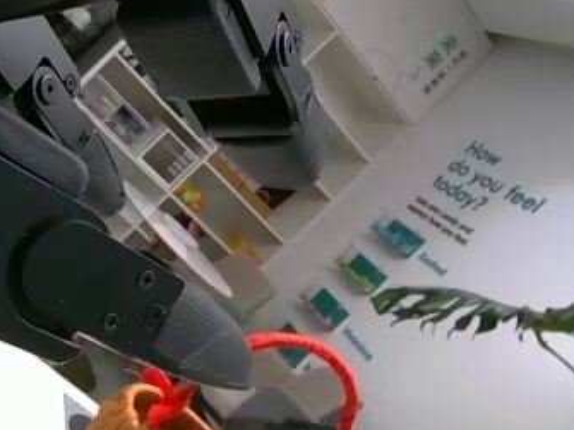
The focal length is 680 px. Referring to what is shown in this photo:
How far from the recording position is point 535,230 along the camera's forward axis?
3.24 meters

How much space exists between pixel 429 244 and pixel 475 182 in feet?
1.34

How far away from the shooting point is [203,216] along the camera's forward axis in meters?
4.06

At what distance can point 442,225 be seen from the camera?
3.56 metres

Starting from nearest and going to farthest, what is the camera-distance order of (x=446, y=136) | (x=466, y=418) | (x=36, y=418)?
(x=36, y=418)
(x=466, y=418)
(x=446, y=136)

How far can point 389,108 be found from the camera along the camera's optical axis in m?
4.13

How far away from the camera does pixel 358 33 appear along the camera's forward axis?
3816mm

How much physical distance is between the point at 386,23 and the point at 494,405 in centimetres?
209.8

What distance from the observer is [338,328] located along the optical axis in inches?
139.71

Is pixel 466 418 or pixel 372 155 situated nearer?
pixel 466 418

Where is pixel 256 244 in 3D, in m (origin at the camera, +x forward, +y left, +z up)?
(4.249, 0.198, -0.175)

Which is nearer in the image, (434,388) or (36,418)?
(36,418)

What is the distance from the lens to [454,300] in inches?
80.98

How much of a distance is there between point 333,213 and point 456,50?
1207 mm

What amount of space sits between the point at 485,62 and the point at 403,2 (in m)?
0.66

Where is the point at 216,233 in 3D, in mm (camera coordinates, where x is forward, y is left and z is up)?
(4108, 428, -110)

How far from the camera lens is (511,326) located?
9.904ft

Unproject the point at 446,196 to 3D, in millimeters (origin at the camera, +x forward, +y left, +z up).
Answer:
(3681, -818, 106)

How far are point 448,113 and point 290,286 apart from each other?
1.36 m

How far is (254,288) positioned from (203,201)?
2.114 ft

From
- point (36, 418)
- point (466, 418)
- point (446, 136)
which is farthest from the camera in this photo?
point (446, 136)

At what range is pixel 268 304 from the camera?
155.71 inches
